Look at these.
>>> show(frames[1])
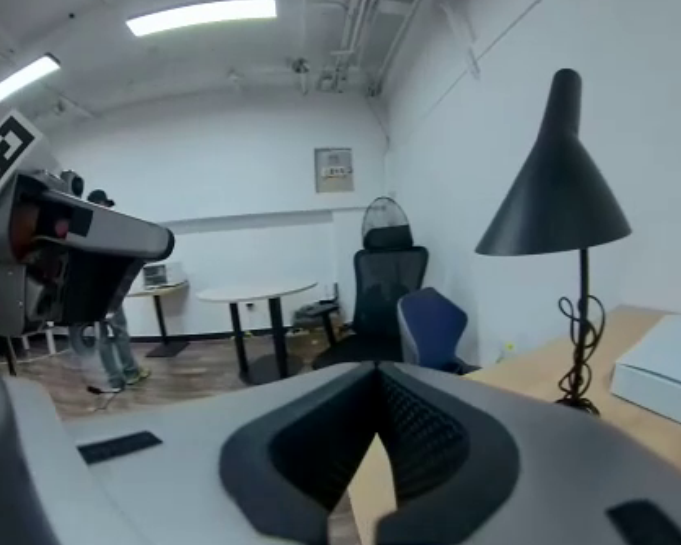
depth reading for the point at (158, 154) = 2.5 metres
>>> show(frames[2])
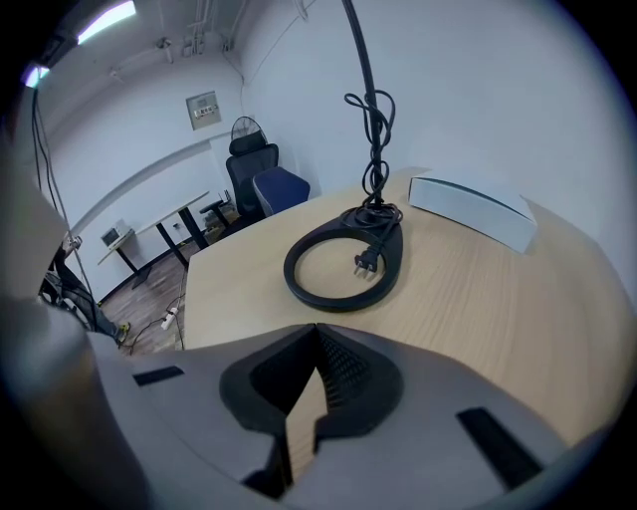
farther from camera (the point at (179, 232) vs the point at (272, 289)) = the point at (179, 232)
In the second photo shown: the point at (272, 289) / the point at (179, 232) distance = 2.9 metres
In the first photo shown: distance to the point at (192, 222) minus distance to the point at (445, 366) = 1.6 metres
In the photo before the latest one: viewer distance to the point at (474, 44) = 1.0 metres
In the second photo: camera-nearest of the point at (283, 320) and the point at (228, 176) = the point at (283, 320)
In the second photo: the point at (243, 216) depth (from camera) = 1.3 metres
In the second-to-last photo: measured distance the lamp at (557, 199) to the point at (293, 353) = 2.4 metres
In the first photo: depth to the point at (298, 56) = 2.0 metres
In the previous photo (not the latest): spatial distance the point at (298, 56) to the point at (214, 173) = 1.6 metres
